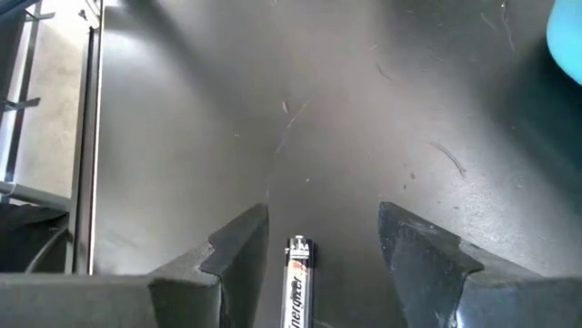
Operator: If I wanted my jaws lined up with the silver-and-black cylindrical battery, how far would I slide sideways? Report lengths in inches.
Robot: Looks like 0.3 inches left.
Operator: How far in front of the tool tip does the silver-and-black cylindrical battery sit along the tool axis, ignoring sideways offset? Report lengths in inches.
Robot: About 0.9 inches, forward only.
